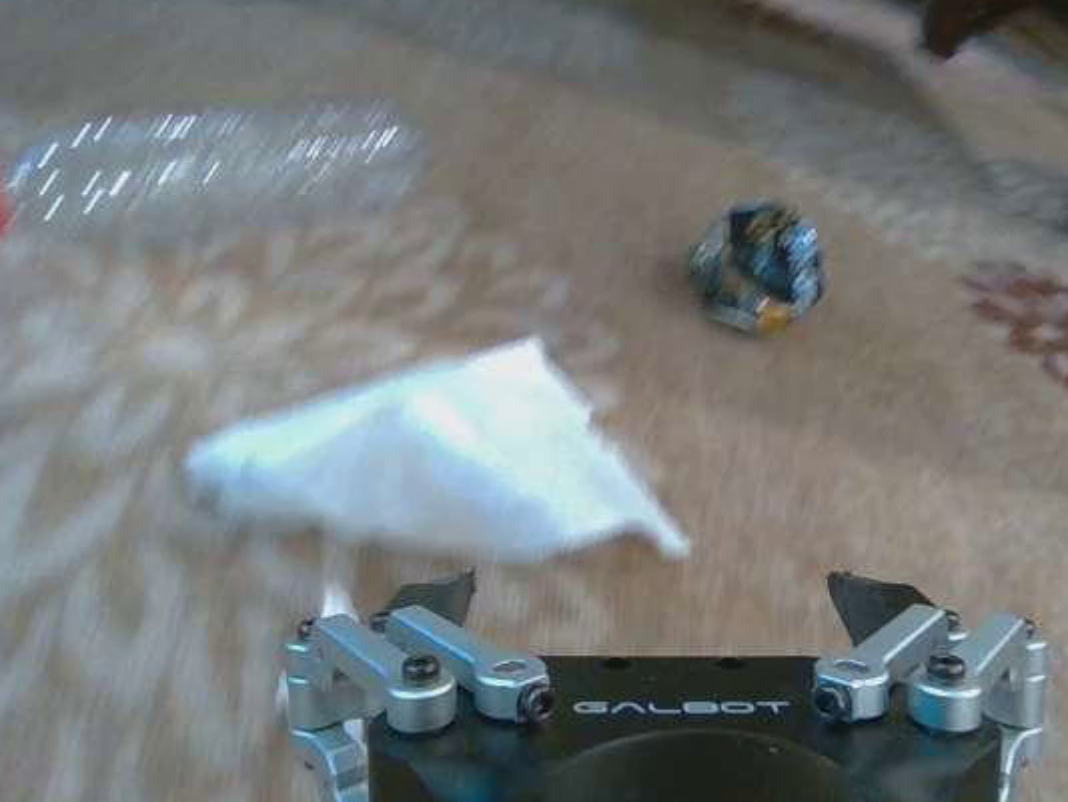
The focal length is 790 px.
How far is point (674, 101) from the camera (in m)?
0.81
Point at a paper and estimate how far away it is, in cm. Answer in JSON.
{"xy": [425, 454], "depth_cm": 29.6}
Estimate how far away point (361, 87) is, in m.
0.62
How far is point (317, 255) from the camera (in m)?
0.44
